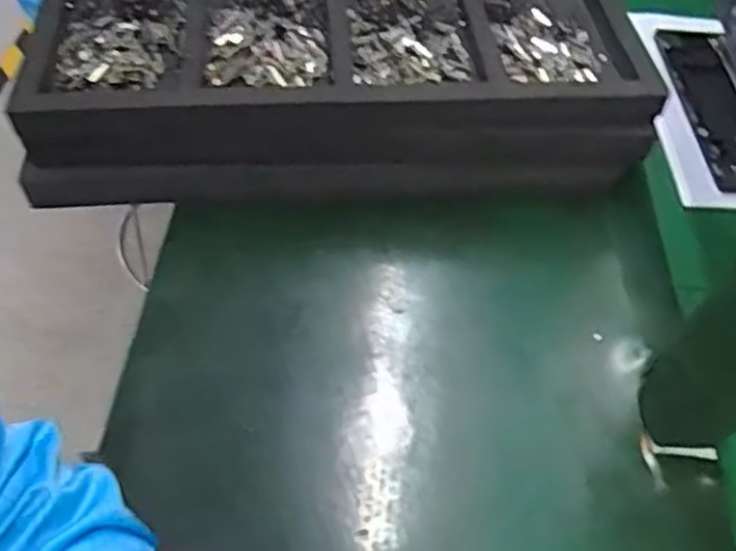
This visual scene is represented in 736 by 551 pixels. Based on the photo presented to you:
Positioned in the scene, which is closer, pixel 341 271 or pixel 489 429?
pixel 489 429

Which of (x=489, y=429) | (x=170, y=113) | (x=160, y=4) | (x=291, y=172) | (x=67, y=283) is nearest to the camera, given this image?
(x=489, y=429)

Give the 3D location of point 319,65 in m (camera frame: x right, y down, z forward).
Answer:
(-0.040, -0.174, 0.609)

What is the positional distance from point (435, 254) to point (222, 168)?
18.8 centimetres

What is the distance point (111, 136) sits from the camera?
0.559 m

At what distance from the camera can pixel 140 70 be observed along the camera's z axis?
1.996 ft

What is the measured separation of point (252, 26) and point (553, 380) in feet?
1.266

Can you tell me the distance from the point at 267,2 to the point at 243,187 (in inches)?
7.25

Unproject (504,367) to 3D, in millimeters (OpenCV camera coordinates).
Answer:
(96, 64, 525)

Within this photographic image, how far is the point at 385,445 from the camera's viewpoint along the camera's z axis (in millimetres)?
484

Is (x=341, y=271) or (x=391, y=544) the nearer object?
(x=391, y=544)

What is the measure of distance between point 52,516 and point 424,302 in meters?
0.294

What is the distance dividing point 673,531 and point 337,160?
362 mm

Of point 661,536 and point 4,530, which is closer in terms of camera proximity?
point 4,530

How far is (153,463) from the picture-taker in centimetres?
45.1

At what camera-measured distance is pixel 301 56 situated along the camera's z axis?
0.618 m

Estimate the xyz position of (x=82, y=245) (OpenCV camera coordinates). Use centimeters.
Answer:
(-63.1, -6.6, 163.1)

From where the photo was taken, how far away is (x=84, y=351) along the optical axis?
4.928 feet

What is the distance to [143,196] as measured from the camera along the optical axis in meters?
0.618

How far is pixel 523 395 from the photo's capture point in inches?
20.01

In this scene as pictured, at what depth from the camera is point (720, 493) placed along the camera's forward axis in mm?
464

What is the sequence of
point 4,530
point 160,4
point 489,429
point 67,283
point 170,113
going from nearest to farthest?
point 4,530 → point 489,429 → point 170,113 → point 160,4 → point 67,283

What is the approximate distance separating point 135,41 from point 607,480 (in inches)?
19.92
